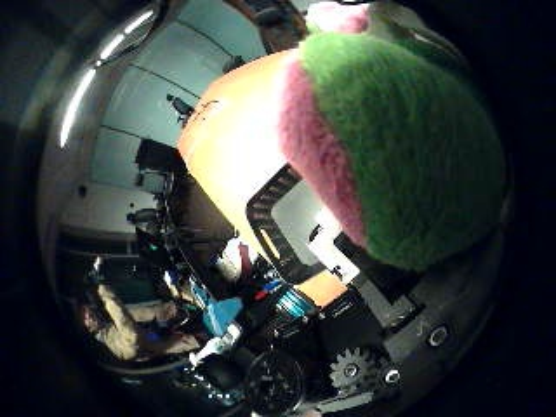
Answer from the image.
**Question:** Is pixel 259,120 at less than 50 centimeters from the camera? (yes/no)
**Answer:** No

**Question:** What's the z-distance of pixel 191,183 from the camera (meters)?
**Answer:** 2.796 meters

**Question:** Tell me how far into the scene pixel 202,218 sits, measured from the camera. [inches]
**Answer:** 91.4 inches

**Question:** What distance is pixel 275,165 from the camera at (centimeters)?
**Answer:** 55.2 centimeters

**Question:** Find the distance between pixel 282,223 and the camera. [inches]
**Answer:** 19.6 inches

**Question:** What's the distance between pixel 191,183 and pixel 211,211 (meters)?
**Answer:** 1.222 meters

